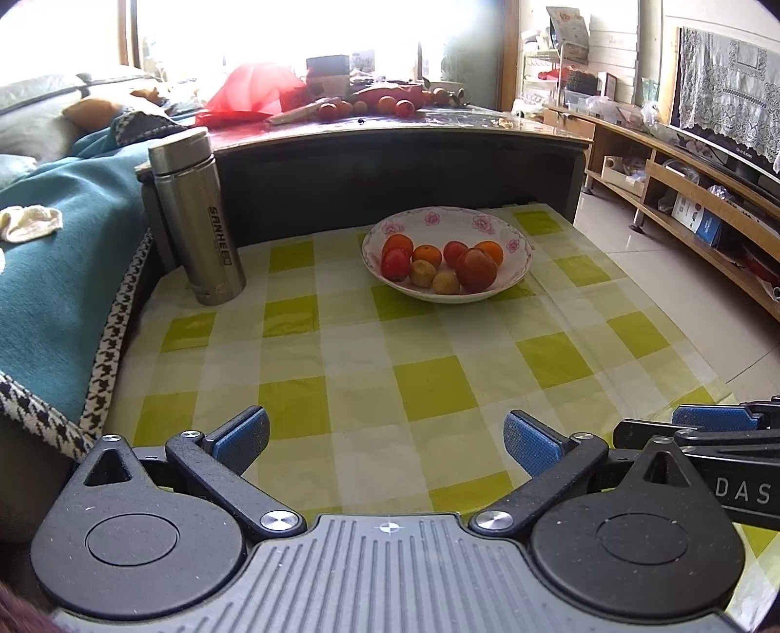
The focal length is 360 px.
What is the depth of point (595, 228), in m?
1.21
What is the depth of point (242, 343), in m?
0.32
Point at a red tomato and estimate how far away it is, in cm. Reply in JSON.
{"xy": [396, 264], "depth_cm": 34.7}
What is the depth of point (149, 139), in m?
0.56
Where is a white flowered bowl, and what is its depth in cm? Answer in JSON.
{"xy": [432, 225], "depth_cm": 43.8}
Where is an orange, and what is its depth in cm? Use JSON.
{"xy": [488, 247], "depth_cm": 36.7}
